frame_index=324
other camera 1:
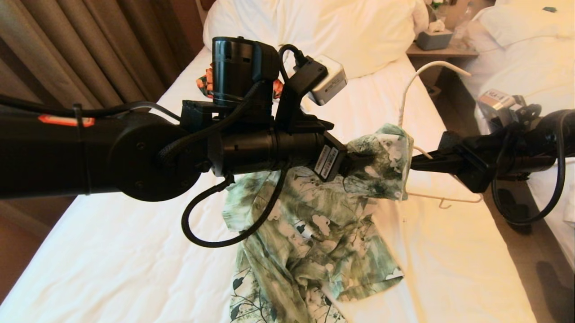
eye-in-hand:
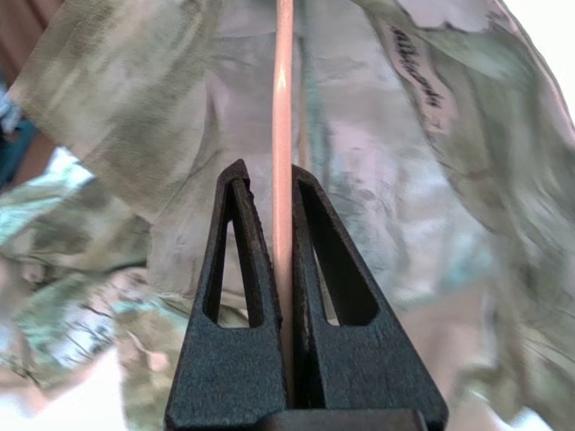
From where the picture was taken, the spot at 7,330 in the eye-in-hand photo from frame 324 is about thirty-seven centimetres away.
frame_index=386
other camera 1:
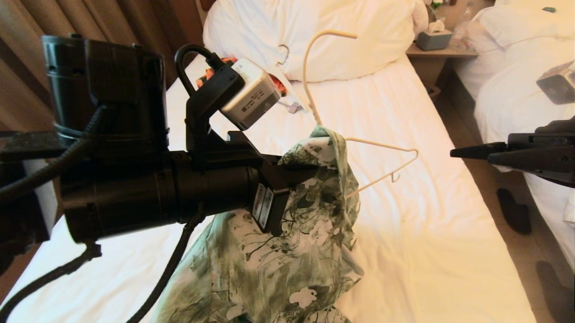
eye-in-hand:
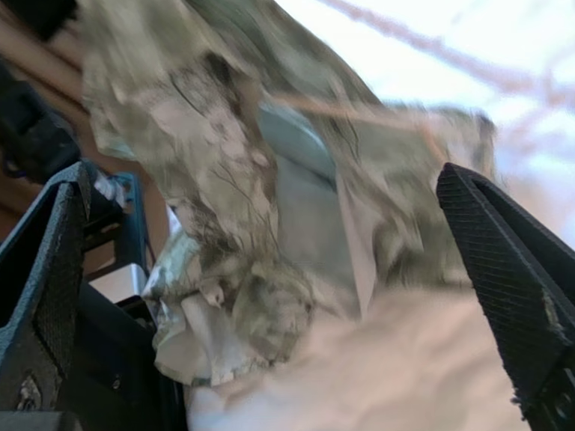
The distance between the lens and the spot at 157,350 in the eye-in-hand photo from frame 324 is thirty-five centimetres.
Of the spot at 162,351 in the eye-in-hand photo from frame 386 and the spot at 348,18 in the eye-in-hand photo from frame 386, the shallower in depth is the spot at 162,351 in the eye-in-hand photo from frame 386.
